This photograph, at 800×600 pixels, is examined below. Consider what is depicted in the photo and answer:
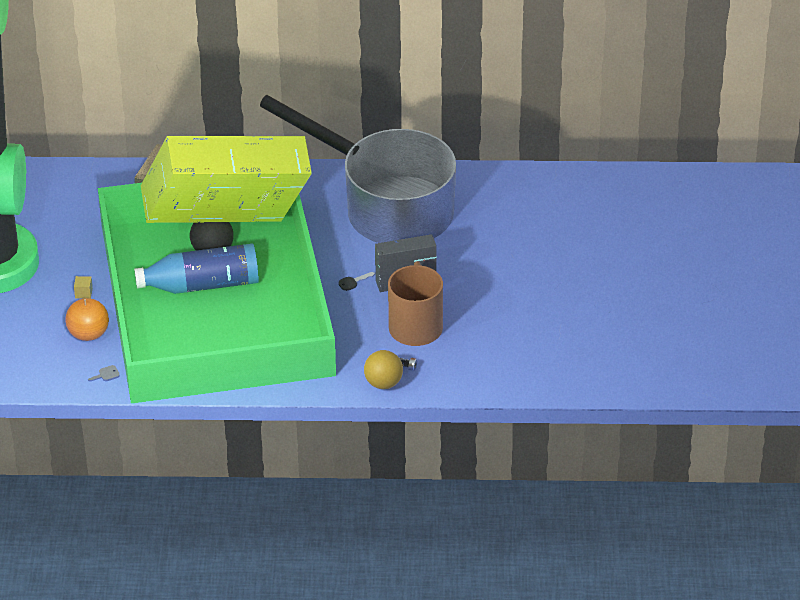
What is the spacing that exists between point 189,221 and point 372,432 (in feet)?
3.410

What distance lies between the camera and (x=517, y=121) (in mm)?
4703

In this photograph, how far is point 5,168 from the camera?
13.610 ft

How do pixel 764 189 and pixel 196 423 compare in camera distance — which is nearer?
pixel 764 189

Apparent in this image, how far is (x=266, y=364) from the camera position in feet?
13.421

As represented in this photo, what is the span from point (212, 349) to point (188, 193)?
0.232 meters

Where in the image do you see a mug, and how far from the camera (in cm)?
[415,305], 412.3 cm

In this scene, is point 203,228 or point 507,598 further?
point 507,598

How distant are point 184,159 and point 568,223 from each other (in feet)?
2.070

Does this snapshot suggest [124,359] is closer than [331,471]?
Yes

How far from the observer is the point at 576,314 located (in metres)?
4.225

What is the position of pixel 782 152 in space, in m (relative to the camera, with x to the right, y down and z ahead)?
(0.638, -0.246, 4.734)

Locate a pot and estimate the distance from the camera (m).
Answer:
(389, 178), 4.455 m

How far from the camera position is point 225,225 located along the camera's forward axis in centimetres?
428.9

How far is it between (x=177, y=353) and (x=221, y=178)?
0.265 metres

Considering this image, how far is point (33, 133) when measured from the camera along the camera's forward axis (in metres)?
4.744

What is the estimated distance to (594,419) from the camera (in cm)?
408.9

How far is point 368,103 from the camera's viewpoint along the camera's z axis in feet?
15.370

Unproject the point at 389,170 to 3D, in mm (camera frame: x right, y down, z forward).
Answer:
(-16, -203, 4448)
